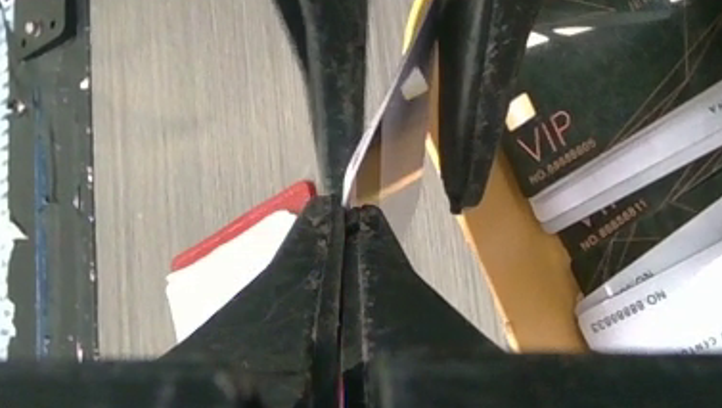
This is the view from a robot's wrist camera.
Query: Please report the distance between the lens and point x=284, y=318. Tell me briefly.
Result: Point x=284, y=318 has a depth from the camera of 0.09 metres.
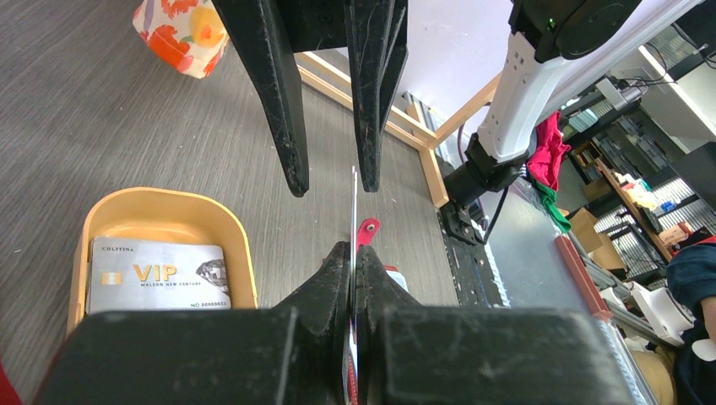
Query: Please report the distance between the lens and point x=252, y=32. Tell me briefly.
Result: Point x=252, y=32 has a depth from the camera of 0.12 metres.
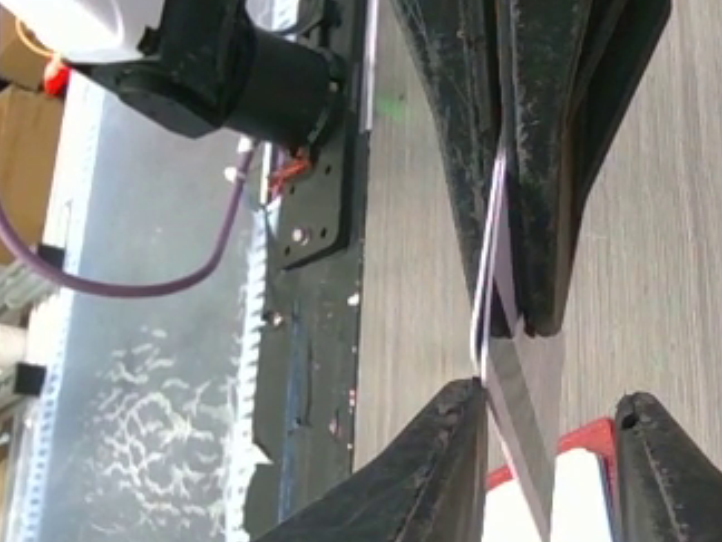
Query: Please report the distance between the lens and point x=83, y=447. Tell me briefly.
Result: Point x=83, y=447 has a depth from the camera of 0.83 metres.
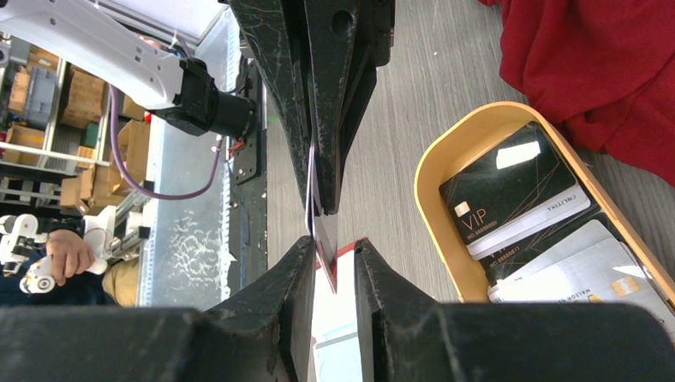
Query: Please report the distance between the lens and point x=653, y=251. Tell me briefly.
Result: Point x=653, y=251 has a depth from the camera of 0.20 metres.
